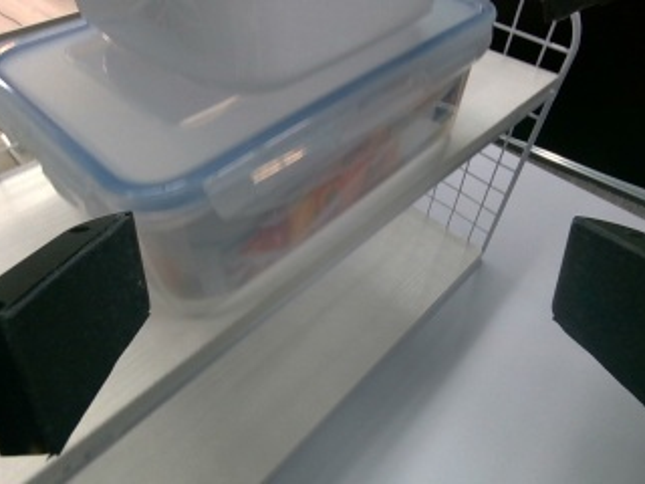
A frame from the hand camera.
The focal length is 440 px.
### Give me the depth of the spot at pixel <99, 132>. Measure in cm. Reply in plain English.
The spot at pixel <99, 132> has a depth from the camera of 13.4 cm.

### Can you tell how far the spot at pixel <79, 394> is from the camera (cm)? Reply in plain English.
The spot at pixel <79, 394> lies at roughly 7.2 cm from the camera.

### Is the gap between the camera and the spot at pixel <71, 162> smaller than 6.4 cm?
no

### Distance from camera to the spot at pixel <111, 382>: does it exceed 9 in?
no

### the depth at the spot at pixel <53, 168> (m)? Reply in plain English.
Relative to the camera, the spot at pixel <53, 168> sits at a depth of 0.141 m.

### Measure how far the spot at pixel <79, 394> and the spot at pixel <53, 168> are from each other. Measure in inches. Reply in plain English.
Going straight from the spot at pixel <79, 394> to the spot at pixel <53, 168> covers 3.8 in.

